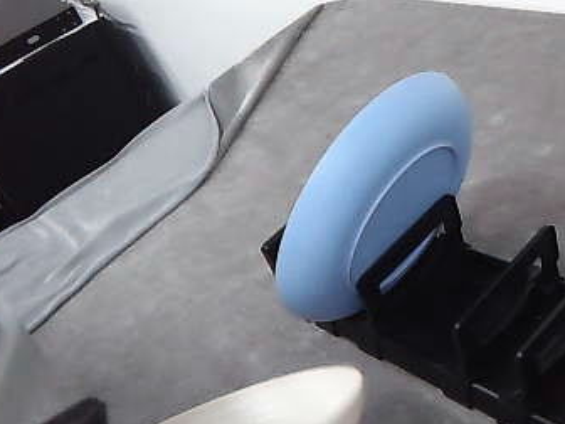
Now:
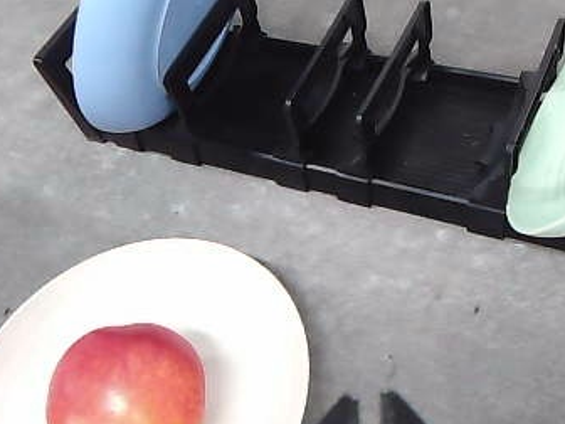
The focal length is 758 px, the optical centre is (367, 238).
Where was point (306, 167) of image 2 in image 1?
[471, 386]
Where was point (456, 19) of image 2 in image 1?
out of view
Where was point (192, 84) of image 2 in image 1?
[384, 288]
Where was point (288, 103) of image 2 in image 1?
[457, 326]
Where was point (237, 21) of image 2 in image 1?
[443, 231]
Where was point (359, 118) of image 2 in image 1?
[519, 355]
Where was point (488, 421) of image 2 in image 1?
out of view
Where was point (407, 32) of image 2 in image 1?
out of view
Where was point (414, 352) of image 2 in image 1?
out of view
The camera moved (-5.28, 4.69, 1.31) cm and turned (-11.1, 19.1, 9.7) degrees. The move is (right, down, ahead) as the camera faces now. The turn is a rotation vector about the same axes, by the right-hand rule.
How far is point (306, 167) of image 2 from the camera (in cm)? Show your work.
In image 1: (471, 386)
Lens distortion: small
With the camera's turn undone = (471, 386) rotated by (11.1, -19.1, -9.7) degrees = (227, 239)
Parallax in x = 227 - 306 = -79 px
Pixels from centre = 227 - 367 = -140 px
Depth = (focal length · move right - pixels from centre · move ahead) / parallax = (758 · (-5.28) - (-140) · 1.31) / (-79) = (-4002.24 - (-183.4)) / (-79) = -3818.84 / (-79) = 48.3 cm
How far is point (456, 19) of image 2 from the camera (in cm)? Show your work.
In image 1: out of view, so can't triangulate
Depth by eye ≈ 57.5 cm
